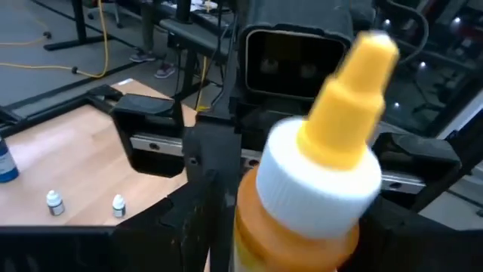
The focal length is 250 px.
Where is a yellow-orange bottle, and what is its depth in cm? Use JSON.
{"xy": [309, 191], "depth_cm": 5.5}
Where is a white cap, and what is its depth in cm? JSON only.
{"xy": [54, 199], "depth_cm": 38.1}
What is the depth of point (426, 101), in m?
2.75
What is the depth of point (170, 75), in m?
2.56
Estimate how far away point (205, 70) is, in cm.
225.8
